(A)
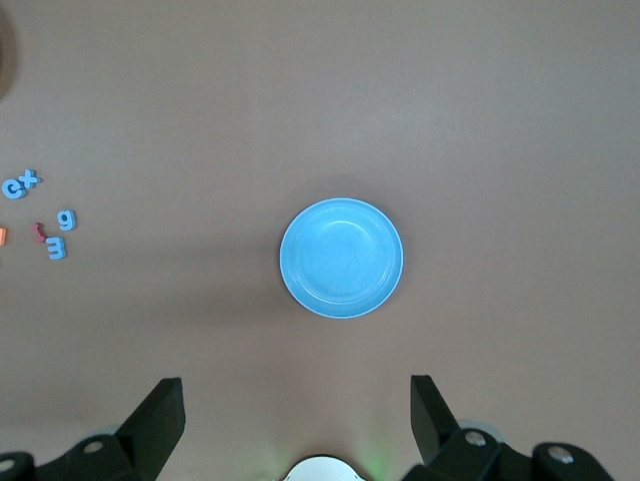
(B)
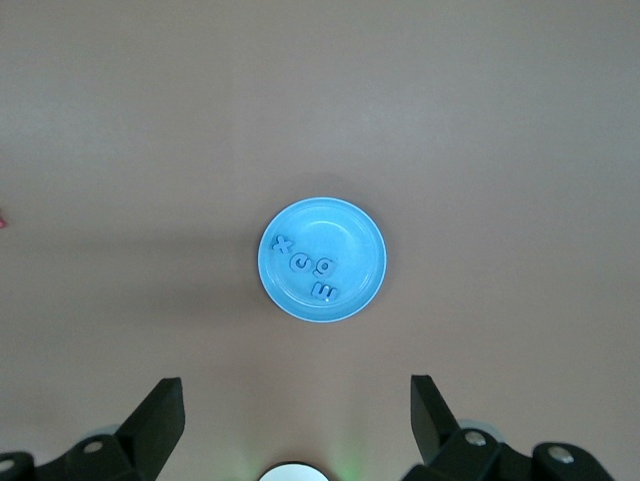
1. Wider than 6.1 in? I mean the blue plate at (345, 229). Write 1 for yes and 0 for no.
1
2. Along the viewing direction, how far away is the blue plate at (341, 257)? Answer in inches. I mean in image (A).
25.2
